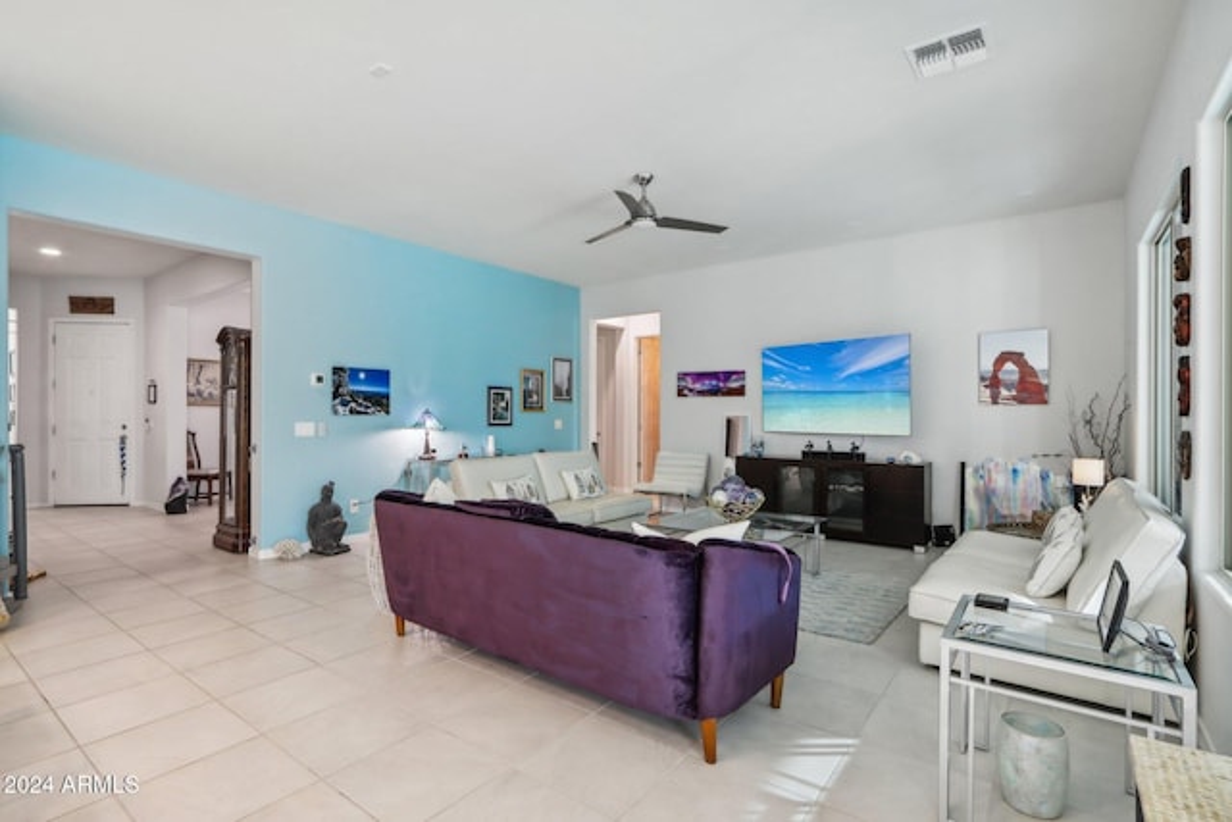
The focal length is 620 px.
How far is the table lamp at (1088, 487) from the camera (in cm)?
438.3
